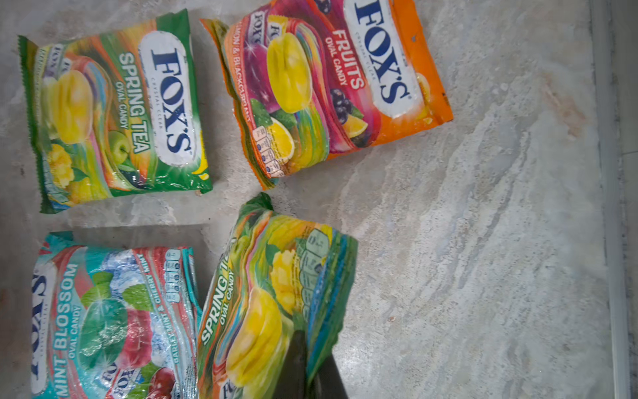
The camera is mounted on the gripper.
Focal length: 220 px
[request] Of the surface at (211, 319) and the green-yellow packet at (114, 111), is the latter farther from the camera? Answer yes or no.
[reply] yes
